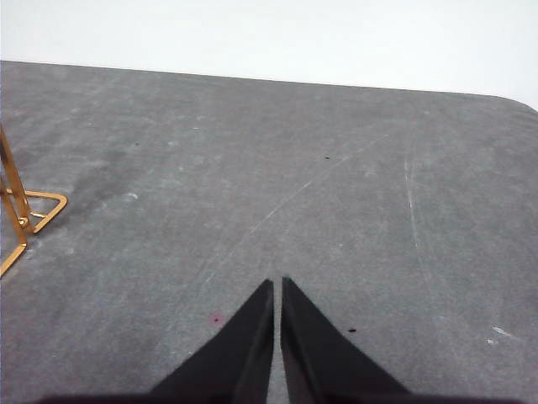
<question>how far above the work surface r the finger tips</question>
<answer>4.5 in</answer>
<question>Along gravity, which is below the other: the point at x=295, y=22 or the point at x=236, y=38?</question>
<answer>The point at x=236, y=38</answer>
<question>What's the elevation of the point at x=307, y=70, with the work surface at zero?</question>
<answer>0.9 in</answer>
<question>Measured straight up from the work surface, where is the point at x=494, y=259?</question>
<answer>0.0 in</answer>
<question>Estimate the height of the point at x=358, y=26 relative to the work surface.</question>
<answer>3.9 in</answer>
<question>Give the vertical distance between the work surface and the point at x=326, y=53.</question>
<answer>2.1 in</answer>
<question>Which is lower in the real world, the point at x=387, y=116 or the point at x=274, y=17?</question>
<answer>The point at x=387, y=116</answer>
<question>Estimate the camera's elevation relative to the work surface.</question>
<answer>8.2 in</answer>
